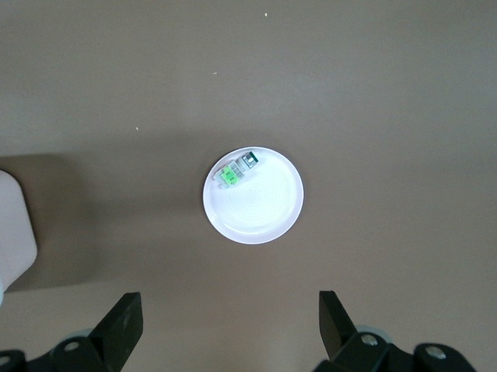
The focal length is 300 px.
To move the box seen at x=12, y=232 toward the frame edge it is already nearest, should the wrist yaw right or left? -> right
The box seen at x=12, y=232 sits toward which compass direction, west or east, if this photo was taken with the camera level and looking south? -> east
